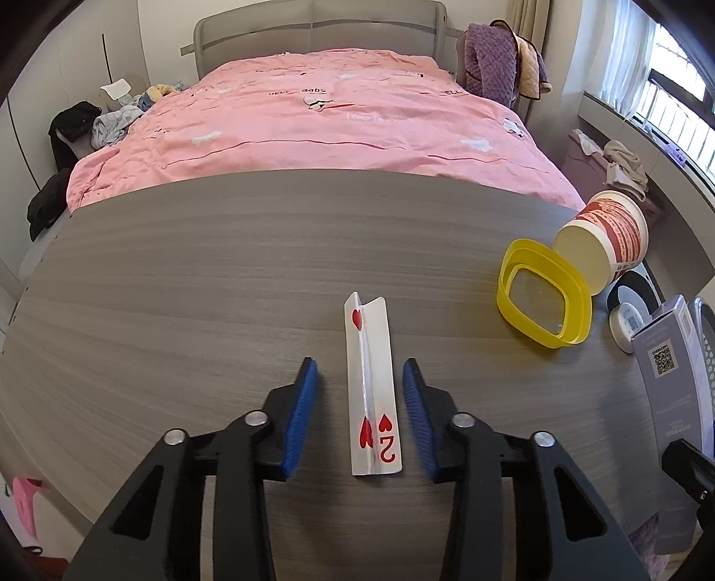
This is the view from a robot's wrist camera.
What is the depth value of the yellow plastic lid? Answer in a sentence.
Its depth is about 15.6 centimeters.
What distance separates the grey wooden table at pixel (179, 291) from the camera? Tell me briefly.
15.2 centimeters.
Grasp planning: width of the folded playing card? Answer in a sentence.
I'd put it at 2.1 centimeters.
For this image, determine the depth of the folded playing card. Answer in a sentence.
Its depth is about 11.2 centimeters.
